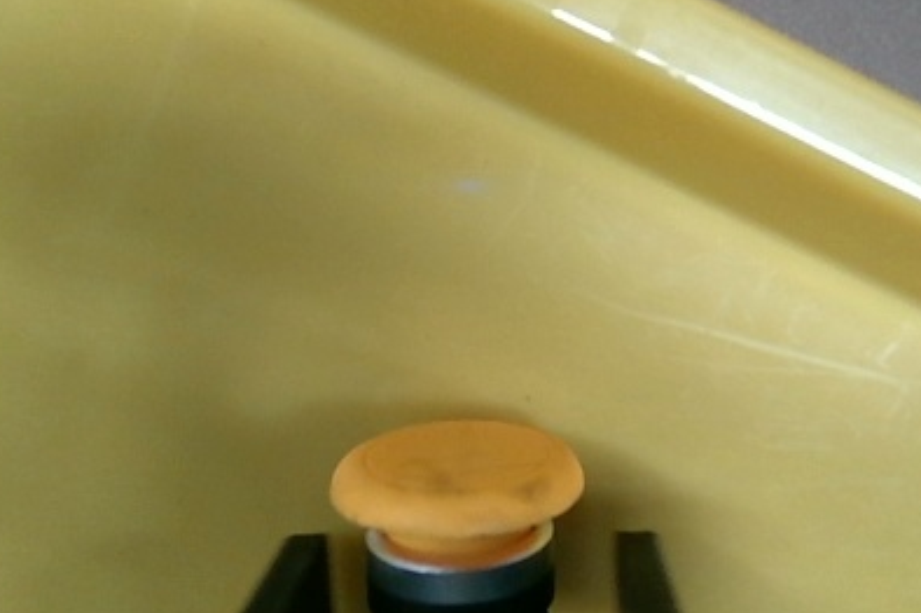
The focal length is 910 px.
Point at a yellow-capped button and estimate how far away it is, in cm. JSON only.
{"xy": [459, 511], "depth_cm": 12.7}
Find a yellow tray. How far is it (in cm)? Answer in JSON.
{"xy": [550, 230], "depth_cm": 15.3}
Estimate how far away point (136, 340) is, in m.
0.154
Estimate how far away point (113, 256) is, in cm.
15.2
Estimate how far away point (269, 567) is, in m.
0.148
